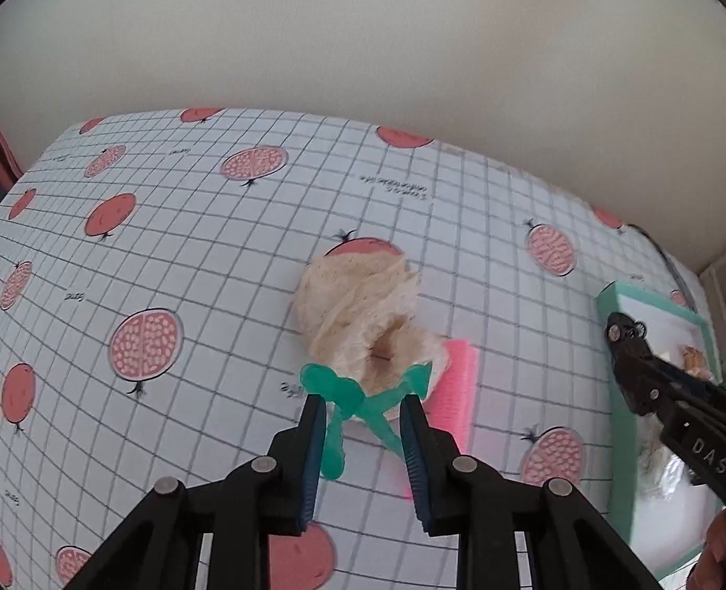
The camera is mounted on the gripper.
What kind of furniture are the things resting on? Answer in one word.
Table
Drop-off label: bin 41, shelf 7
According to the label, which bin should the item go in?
Bin 41
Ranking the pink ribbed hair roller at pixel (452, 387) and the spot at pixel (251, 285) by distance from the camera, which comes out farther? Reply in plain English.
the spot at pixel (251, 285)
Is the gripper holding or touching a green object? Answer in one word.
Yes
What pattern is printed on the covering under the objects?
It has a grid of dark lines with red and pink fruit on a white background.
